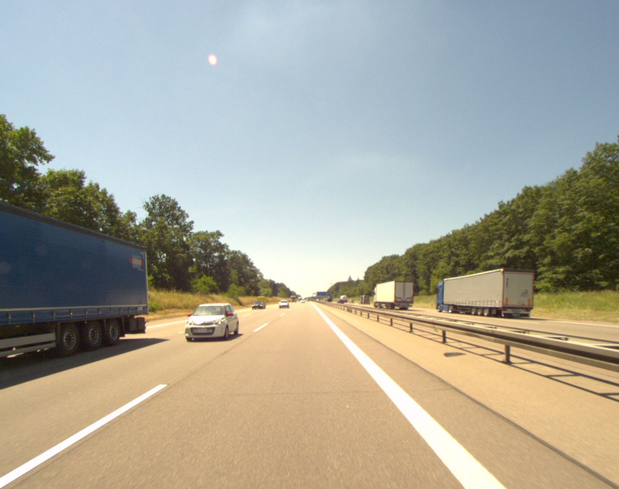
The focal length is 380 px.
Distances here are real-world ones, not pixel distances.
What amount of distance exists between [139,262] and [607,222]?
61639 mm

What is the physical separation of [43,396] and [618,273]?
198 feet

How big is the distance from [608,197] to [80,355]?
7221cm

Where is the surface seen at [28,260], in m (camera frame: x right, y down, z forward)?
(-7.17, 0.44, 9.70)

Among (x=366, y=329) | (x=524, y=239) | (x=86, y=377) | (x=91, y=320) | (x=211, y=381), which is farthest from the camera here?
(x=524, y=239)

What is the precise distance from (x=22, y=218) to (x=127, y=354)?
486 centimetres

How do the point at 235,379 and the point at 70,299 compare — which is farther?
the point at 70,299

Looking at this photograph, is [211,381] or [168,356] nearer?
[211,381]

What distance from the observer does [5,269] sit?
891 centimetres

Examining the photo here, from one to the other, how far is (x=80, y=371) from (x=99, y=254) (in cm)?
509

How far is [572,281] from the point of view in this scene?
54592 mm

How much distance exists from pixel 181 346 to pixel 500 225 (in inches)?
2798

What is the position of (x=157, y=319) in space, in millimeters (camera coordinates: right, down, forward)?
(-14040, 6972, 34305)

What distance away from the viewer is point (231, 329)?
15.5 metres

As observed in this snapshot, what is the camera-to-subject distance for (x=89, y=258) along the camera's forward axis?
494 inches

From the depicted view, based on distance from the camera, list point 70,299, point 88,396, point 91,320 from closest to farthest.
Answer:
point 88,396 → point 70,299 → point 91,320

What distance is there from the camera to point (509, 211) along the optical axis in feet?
230

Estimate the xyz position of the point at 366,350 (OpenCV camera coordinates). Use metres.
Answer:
(1.77, 3.30, 11.44)

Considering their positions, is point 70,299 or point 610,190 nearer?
point 70,299

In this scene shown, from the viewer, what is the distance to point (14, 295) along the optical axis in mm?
9013

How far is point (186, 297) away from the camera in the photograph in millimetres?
53942

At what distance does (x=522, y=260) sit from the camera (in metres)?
72.4

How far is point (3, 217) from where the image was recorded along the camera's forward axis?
913cm
